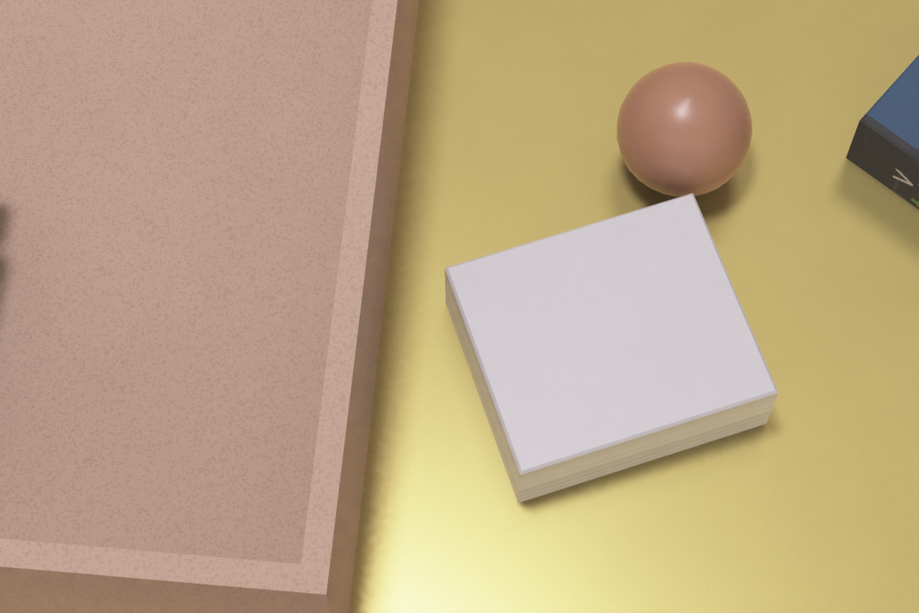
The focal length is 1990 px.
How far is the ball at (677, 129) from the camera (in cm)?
61.9
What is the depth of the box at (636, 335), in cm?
59.8
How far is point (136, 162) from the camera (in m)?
0.647
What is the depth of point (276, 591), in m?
0.516
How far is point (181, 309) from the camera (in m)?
0.626
